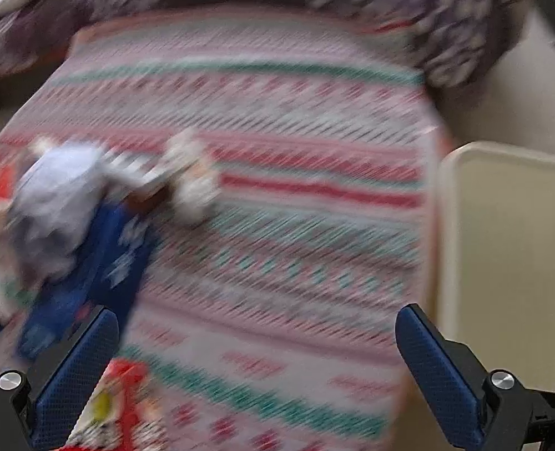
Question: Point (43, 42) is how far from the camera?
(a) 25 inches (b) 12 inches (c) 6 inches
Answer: (a) 25 inches

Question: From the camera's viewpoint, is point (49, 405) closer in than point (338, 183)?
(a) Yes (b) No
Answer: (a) Yes

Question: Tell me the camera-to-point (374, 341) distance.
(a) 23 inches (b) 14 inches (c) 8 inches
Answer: (c) 8 inches

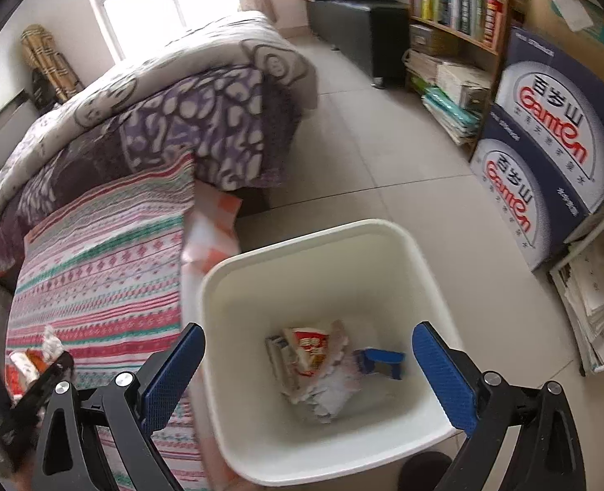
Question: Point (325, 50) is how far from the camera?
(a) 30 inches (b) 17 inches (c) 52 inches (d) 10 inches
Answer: (c) 52 inches

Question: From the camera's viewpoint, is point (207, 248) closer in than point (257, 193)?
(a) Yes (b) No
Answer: (a) Yes

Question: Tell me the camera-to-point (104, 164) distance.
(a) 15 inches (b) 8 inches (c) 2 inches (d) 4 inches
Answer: (a) 15 inches

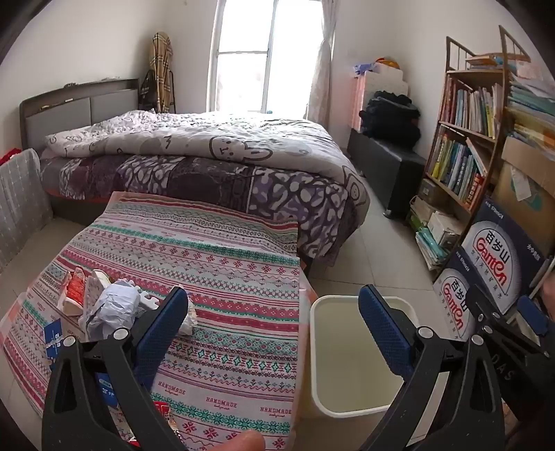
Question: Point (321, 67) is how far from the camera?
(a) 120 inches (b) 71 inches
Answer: (b) 71 inches

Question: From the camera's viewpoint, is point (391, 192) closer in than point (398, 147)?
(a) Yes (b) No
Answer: (a) Yes

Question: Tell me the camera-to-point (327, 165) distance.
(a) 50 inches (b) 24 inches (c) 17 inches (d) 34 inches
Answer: (b) 24 inches

